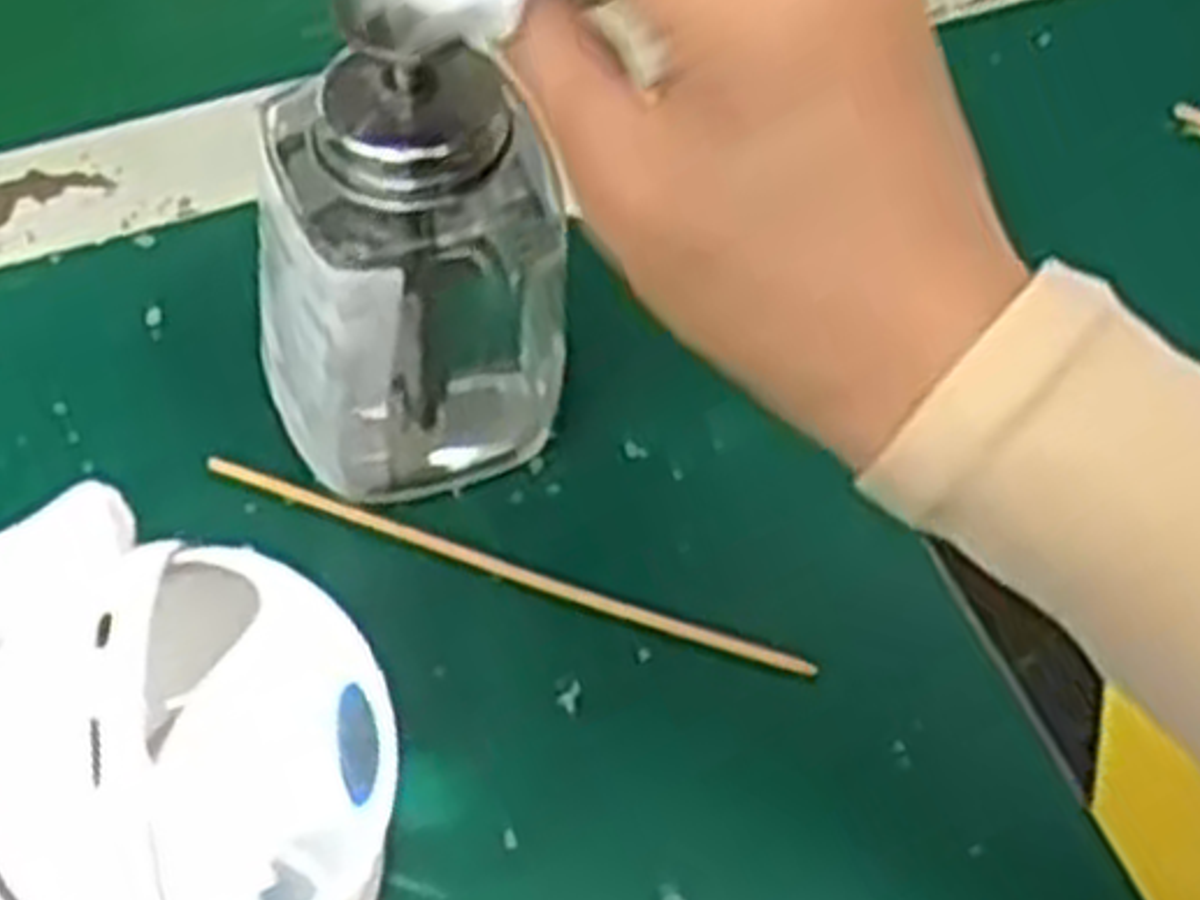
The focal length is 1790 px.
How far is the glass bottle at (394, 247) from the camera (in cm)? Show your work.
Edge pixels: (411, 58), (411, 501)
Actual size ≈ 9.5 cm
Size in the image = 501 - 58 = 443 px
Depth = focal length · actual size / size in the image = 1790 · 9.5 / 443 = 38.4 cm
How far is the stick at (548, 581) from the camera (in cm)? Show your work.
Edge pixels: (207, 466), (817, 678)
Actual size ≈ 14.4 cm
Size in the image = √((817 - 207)² + (678 - 466)²) = 646 px
Depth = focal length · actual size / size in the image = 1790 · 14.4 / 646 = 39.9 cm
